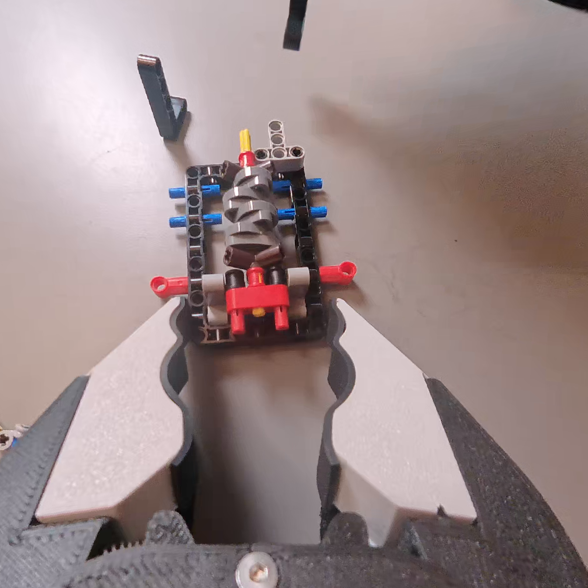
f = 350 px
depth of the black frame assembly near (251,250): 13.6cm
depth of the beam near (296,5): 17.7cm
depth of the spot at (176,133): 18.5cm
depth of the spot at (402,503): 6.1cm
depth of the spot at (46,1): 21.7cm
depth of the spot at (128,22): 21.5cm
